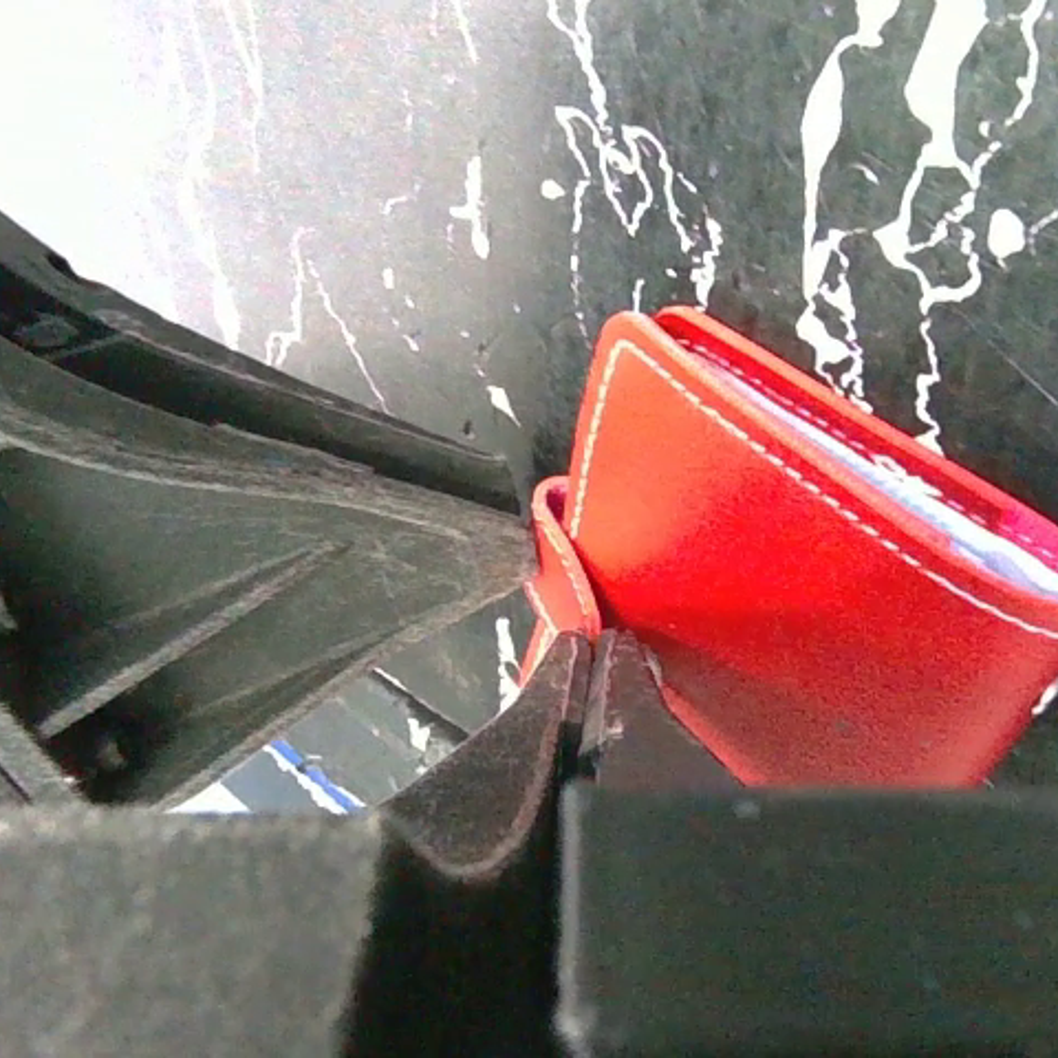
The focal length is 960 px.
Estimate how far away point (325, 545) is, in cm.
14.6
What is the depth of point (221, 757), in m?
0.148
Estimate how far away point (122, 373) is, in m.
0.143
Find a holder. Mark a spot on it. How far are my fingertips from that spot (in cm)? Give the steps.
Where the fingertips would meet: at (592, 652), depth ≈ 14.9 cm
Holder: at (785, 618), depth ≈ 13.1 cm
Ahead = object depth − fingertip depth = 13.1 − 14.9 = -1.8 cm
Right of the fingertips ≈ 2.7 cm
Down from the fingertips ≈ -0.7 cm
Straight-line distance = √(ahead² + right² + down²) = √((-1.8)² + 2.7² + (-0.7)²) = 3.3 cm
